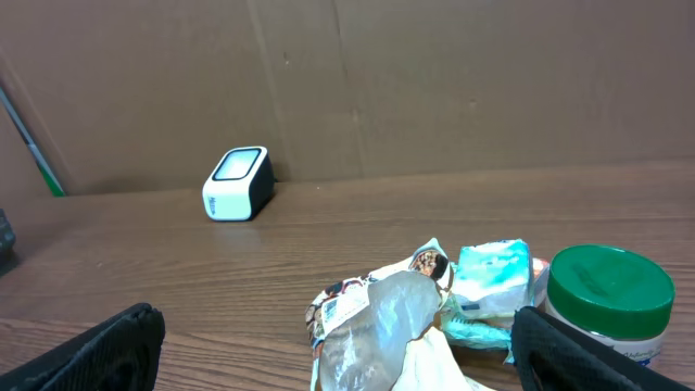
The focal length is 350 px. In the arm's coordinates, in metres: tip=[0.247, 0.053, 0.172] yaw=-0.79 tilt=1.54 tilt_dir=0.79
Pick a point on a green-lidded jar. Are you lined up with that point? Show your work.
Green-lidded jar: pixel (611, 289)
Going straight down, the gripper lands: below the image
Offset right in the image ≈ 0.149 m
Offset up in the image ≈ 0.099 m
Image right, in the arm's axes = (cos(yaw), sin(yaw)) = (cos(-0.79), sin(-0.79)) = (0.704, -0.710)
Image up, in the arm's axes = (-sin(yaw), cos(yaw)) = (0.710, 0.704)
Move = offset right * image right + offset up * image up = 0.149 * (0.704, -0.710) + 0.099 * (0.710, 0.704) = (0.175, -0.036) m
New position = tip + move = (0.247, 0.053) + (0.175, -0.036) = (0.422, 0.017) m
Length of the move = sqrt(0.175^2 + (-0.036)^2) = 0.179 m
Lined up (within 0.02 m)? 0.179 >= 0.02, so no
